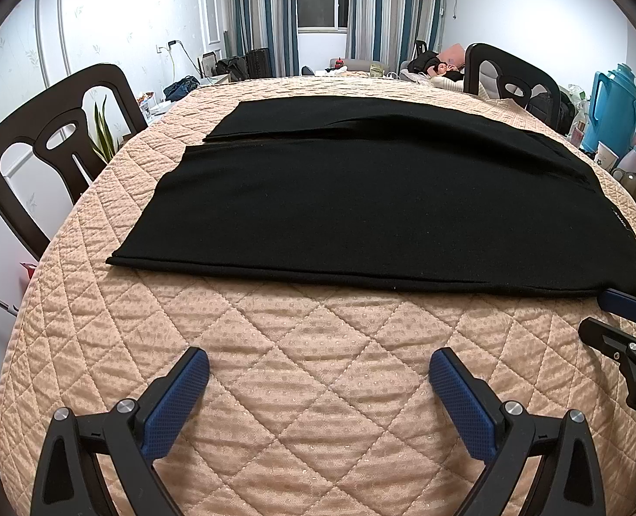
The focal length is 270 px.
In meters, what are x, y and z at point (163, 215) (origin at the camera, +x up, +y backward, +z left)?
(0.033, -0.172, 0.114)

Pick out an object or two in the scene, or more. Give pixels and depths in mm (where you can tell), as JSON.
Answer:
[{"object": "tall teal plastic jug", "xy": [616, 103]}, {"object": "round worktop", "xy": [303, 412], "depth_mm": 94}]

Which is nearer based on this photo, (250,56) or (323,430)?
(323,430)

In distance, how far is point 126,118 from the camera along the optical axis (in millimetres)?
434

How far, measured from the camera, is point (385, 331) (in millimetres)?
118

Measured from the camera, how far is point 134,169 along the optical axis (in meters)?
0.237

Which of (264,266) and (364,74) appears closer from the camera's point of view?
(264,266)

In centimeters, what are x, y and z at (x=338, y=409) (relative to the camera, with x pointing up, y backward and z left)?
(-6.1, -9.4, -0.8)

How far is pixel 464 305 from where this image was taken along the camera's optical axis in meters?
0.126

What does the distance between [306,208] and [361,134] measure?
0.407ft

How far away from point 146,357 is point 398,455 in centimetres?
12.3

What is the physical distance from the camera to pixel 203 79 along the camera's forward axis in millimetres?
2140

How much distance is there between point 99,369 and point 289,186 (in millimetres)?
173

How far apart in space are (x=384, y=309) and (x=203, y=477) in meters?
0.114

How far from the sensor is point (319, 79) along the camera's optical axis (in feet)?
1.570

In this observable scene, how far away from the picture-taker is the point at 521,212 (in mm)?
176

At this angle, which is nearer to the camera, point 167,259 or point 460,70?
point 167,259

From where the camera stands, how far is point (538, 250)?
0.487 ft
